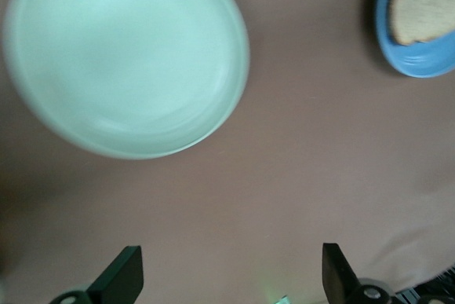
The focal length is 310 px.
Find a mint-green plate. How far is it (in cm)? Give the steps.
Pixel: (126, 45)
Edges: (5, 51), (248, 51)
Size in the image = 248 - 5 = 243 px
True size ~ 21.9 cm
Distance from the camera = focal length * true size / size in the image = 310 * 21.9 / 243 = 27.9 cm
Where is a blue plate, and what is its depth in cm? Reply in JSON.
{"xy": [420, 60], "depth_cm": 40.8}
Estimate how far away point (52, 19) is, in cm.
25.3
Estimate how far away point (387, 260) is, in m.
0.653
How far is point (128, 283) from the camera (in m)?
0.133
